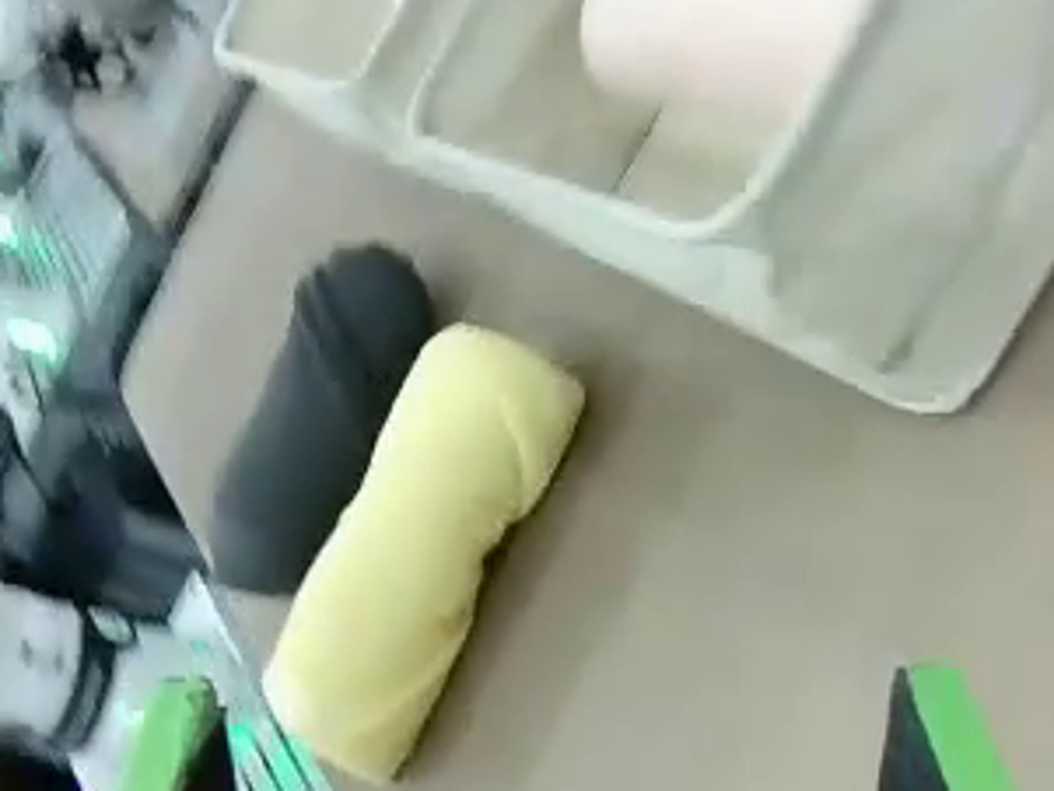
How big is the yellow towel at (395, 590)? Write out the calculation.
True size: about 21.0 cm
Edges: (314, 750), (520, 349)
Apparent size = sqrt((520 - 314)^2 + (750 - 349)^2) = 451 px
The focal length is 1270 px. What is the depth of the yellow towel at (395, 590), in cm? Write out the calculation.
Distance = focal length * true size / apparent size = 1270 * 21.0 / 451 = 59.1 cm
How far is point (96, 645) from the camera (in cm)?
100.5
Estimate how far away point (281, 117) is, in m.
1.07
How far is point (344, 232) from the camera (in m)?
0.88
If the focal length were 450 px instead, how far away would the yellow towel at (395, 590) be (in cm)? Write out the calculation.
Distance = focal length * true size / apparent size = 450 * 21.0 / 451 = 21.0 cm
